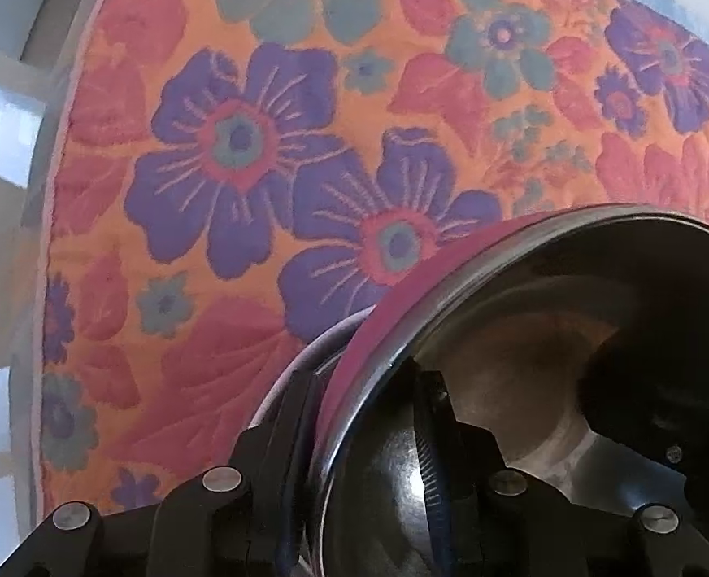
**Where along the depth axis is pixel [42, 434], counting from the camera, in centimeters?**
Roughly 20.6 centimeters

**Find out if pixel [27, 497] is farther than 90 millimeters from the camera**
Yes

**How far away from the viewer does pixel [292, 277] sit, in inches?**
Roughly 8.8 inches

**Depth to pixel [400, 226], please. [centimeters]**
Roughly 23.0 centimeters

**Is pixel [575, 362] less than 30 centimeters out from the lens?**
Yes

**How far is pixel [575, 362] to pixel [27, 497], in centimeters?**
Roughly 26.6 centimeters

